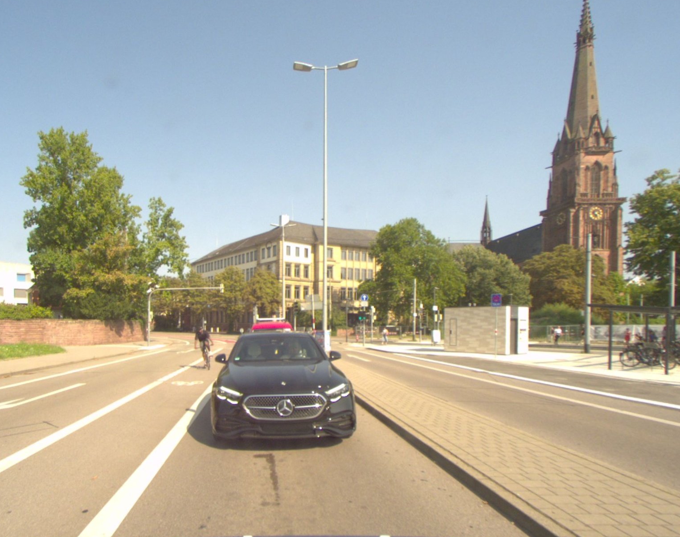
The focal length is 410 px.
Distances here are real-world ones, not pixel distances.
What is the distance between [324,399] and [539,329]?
2558 inches

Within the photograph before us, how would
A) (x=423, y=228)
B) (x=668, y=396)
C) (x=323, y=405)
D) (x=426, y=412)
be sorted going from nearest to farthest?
(x=323, y=405) → (x=426, y=412) → (x=668, y=396) → (x=423, y=228)

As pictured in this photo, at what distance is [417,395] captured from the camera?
994 centimetres

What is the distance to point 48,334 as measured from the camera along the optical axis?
27.5m

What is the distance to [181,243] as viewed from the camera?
1632 inches

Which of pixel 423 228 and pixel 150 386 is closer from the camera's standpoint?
pixel 150 386

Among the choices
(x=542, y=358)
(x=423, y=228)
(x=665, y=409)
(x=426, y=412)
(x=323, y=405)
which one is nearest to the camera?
(x=323, y=405)

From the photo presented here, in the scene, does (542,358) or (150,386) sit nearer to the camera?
(150,386)

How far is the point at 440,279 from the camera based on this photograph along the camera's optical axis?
7315cm

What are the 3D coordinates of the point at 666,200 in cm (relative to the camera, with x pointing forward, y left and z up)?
(6054, -3737, 724)

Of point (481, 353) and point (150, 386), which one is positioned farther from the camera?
point (481, 353)

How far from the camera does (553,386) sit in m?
13.0

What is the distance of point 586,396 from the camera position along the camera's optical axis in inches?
447

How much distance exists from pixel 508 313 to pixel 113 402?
22350mm

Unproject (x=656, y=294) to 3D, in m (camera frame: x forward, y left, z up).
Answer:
(59.38, -36.99, -3.93)

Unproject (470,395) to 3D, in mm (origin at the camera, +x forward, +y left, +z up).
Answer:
(10412, -3029, -3094)

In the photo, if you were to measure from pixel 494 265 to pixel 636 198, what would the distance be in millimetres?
20607

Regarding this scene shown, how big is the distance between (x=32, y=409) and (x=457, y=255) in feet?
257

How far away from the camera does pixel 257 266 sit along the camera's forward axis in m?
76.3

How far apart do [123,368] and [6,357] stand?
6.52 metres

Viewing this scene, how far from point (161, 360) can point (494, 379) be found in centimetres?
1523

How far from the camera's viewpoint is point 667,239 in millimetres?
57002

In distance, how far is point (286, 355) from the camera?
8.24 meters
